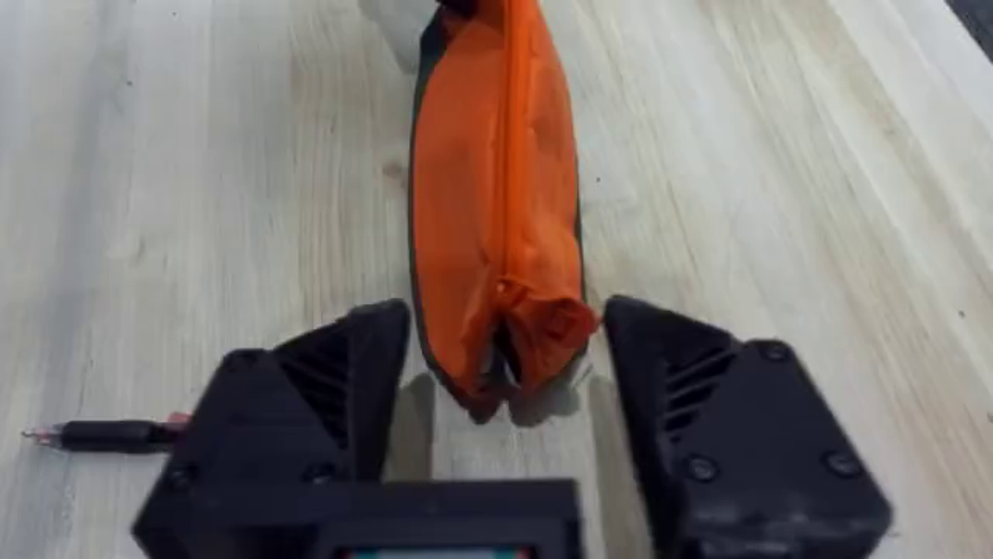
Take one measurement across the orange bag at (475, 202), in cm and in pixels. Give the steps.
Actual span ≈ 7.7 cm
Edges: (409, 210), (577, 190)
Span in the image = √((577 - 409)² + (210 - 190)²) = 169 px
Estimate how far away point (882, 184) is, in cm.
32.7
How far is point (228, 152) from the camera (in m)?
0.306
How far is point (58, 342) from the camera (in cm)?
25.6
